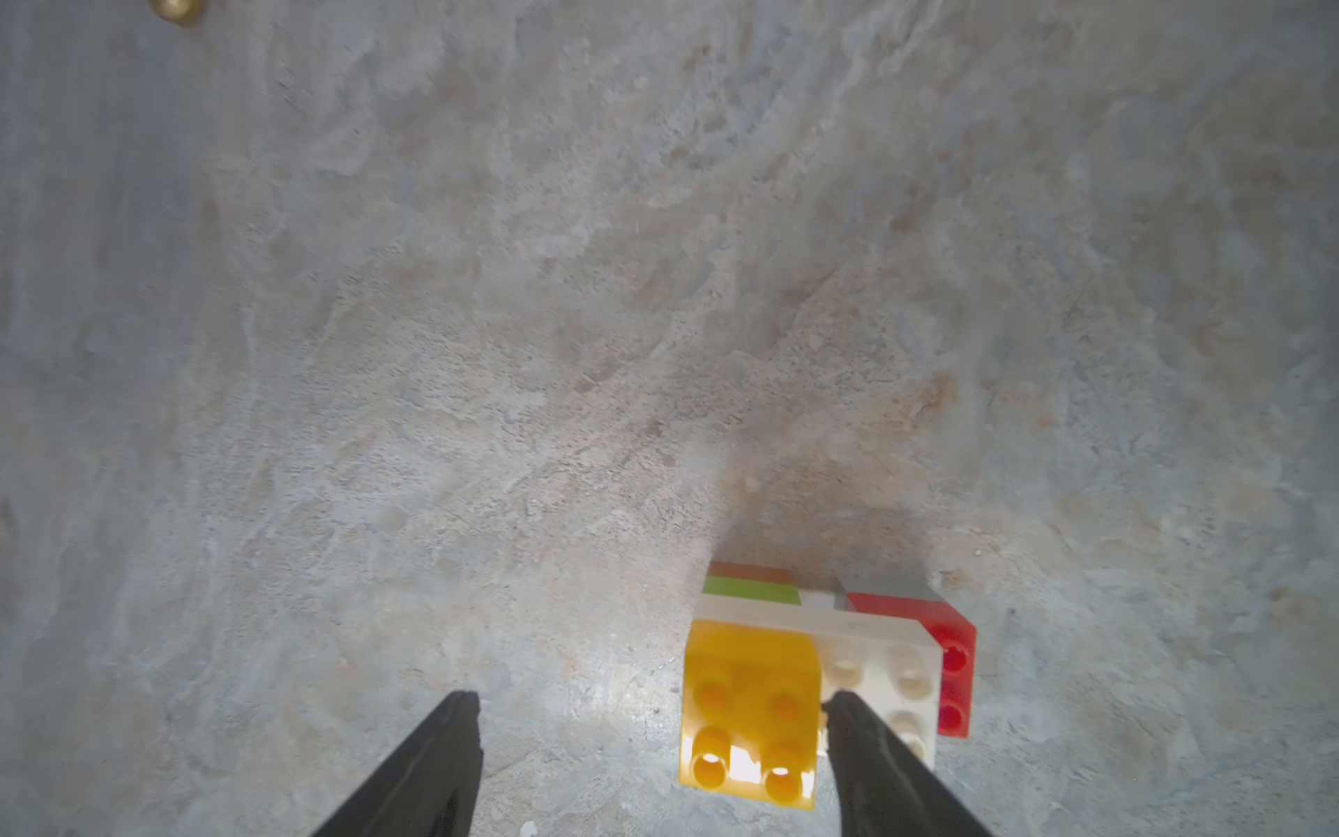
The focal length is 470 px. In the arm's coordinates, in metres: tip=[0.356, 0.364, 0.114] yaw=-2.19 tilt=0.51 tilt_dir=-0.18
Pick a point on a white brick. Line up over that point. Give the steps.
White brick: at (888, 667)
Going straight down, the gripper lands at: (677, 651)
Offset right in the image: about 0.054 m
Offset up in the image: about -0.003 m
Image right, in the arm's axes = (cos(yaw), sin(yaw)) = (cos(-2.19), sin(-2.19)) = (-0.580, -0.814)
Image up, in the arm's axes = (-sin(yaw), cos(yaw)) = (0.814, -0.580)
Move = offset right * image right + offset up * image up = 0.054 * (-0.580, -0.814) + (-0.003) * (0.814, -0.580) = (-0.034, -0.042) m
Goal = tip + move = (0.356, 0.364) + (-0.034, -0.042) = (0.322, 0.322) m
Length of the move = sqrt((-0.034)^2 + (-0.042)^2) = 0.054 m
Lined up to begin with (within 0.02 m)? 0.054 >= 0.02, so no
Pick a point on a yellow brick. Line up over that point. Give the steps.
Yellow brick: at (747, 696)
Going straight down, the gripper lands at: (677, 651)
Offset right in the image: about 0.018 m
Offset up in the image: about -0.008 m
Image right, in the arm's axes = (cos(yaw), sin(yaw)) = (cos(-2.19), sin(-2.19)) = (-0.580, -0.814)
Image up, in the arm's axes = (-sin(yaw), cos(yaw)) = (0.814, -0.580)
Move = offset right * image right + offset up * image up = 0.018 * (-0.580, -0.814) + (-0.008) * (0.814, -0.580) = (-0.017, -0.010) m
Goal = tip + move = (0.356, 0.364) + (-0.017, -0.010) = (0.339, 0.354) m
Length of the move = sqrt((-0.017)^2 + (-0.010)^2) = 0.01972 m
Lined up to begin with (within 0.02 m)? 0.01972 < 0.02, so yes
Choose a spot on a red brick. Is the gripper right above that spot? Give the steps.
Red brick: at (954, 653)
Going straight down, the gripper lands at: (677, 651)
Offset right in the image: about 0.076 m
Offset up in the image: about -0.006 m
Image right, in the arm's axes = (cos(yaw), sin(yaw)) = (cos(-2.19), sin(-2.19)) = (-0.580, -0.814)
Image up, in the arm's axes = (-sin(yaw), cos(yaw)) = (0.814, -0.580)
Move = offset right * image right + offset up * image up = 0.076 * (-0.580, -0.814) + (-0.006) * (0.814, -0.580) = (-0.049, -0.058) m
Goal = tip + move = (0.356, 0.364) + (-0.049, -0.058) = (0.307, 0.306) m
Length of the move = sqrt((-0.049)^2 + (-0.058)^2) = 0.076 m
Lined up (within 0.02 m)? 0.076 >= 0.02, so no
